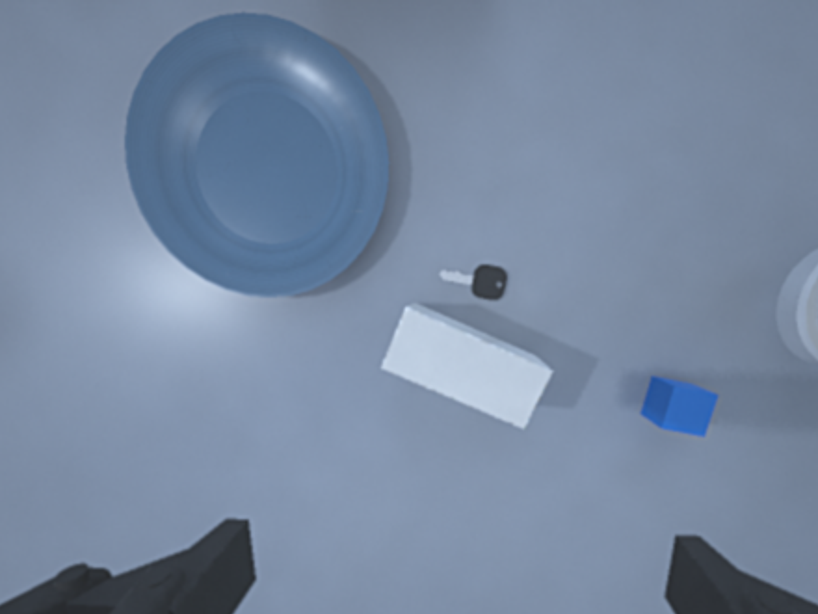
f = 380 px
> The plate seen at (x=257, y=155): nearer than 20in to the end effector's fingertips?
Yes
> I'm aiming for the block seen at (x=679, y=406): left or right from here?
right
> How far sideways must you move the gripper to be aligned with the key, in inches? Just the number. Use signs: + is right.
0.6
> To get the tool pointing straight at point (x=6, y=93), which way do I go and by how much, in inches? Just the number. Count right and down as positive.
(-12.1, -7.0)
